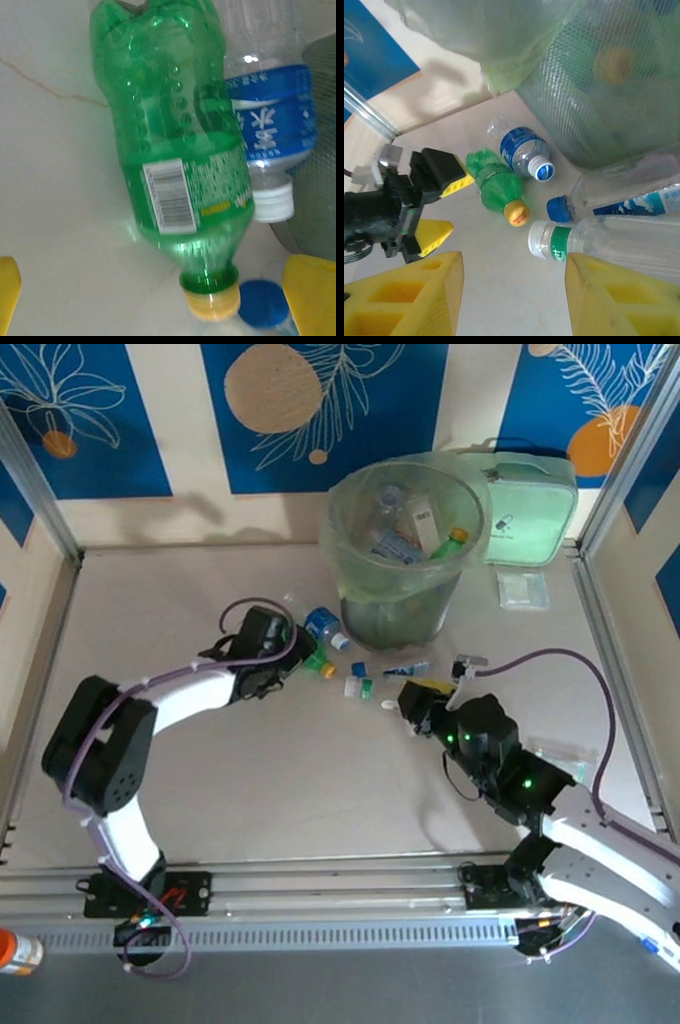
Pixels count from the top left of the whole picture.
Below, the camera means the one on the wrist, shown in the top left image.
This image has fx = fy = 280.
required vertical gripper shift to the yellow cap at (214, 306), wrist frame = down 5.3 cm
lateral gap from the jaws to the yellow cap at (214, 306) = right 3.3 cm
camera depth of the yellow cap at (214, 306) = 14.0 cm
